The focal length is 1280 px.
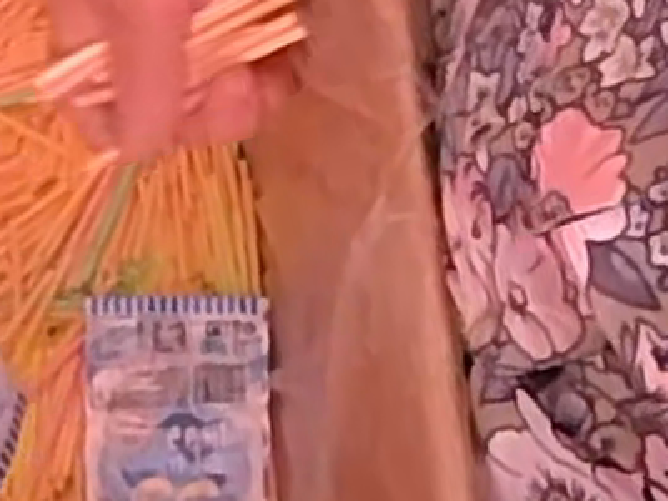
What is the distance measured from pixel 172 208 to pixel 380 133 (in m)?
0.181

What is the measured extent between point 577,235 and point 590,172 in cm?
1.3

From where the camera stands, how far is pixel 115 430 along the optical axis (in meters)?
0.487

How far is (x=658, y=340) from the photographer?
251 millimetres

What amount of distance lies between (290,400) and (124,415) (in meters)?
0.067

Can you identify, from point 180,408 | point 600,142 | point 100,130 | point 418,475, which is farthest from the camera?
point 180,408

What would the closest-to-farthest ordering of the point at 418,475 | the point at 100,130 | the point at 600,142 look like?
the point at 600,142 < the point at 418,475 < the point at 100,130

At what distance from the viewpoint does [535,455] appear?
0.317 m

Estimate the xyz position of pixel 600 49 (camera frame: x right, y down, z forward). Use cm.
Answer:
(5.7, -4.3, 27.7)

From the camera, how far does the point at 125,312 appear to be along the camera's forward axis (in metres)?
0.493

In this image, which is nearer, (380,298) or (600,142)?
(600,142)

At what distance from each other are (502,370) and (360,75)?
10.0 cm

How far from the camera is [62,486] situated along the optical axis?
493 mm

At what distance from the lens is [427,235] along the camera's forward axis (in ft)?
1.110

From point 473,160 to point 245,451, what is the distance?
0.670ft

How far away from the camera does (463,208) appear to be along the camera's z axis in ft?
1.081

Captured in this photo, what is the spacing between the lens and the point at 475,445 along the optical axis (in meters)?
0.331

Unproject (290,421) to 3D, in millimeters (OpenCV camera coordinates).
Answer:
(-16, 64, 476)

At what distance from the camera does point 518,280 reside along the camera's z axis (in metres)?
0.305

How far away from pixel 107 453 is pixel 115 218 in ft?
0.317

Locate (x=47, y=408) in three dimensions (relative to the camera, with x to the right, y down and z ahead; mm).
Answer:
(-113, 62, 499)

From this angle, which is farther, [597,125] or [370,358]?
[370,358]

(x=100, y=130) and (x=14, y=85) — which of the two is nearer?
(x=100, y=130)
